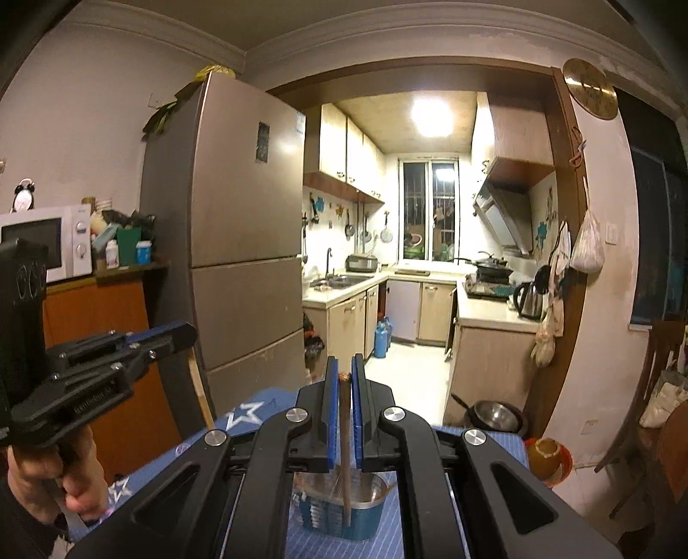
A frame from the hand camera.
distance from camera to the spot at pixel (311, 420)?
a: 4cm
b: 1cm
c: 2cm
d: 8cm
d

Say which is more distant from the camera: the spot at pixel (424, 440) or the spot at pixel (477, 340).
a: the spot at pixel (424, 440)
b: the spot at pixel (477, 340)
b

Using depth, how far is the spot at pixel (535, 315) from the spot at pixel (311, 420)?
a: 288cm
b: 159cm
c: 88cm
d: 49cm
b

camera to the spot at pixel (535, 315) distance pls
a: 22cm
b: 122cm
c: 69cm
d: 39cm
b

Tell me how far it is between the spot at pixel (477, 340) and the spot at pixel (424, 440).
a: 142cm
b: 261cm
a

What's the as-the-crow-flies distance from the spot at pixel (361, 248) to the spot at pixel (374, 268)?
a: 24cm
b: 44cm
c: 7cm
d: 13cm
b

In this picture, how far from the camera is the spot at pixel (361, 248)?
a: 728cm
b: 338cm
b

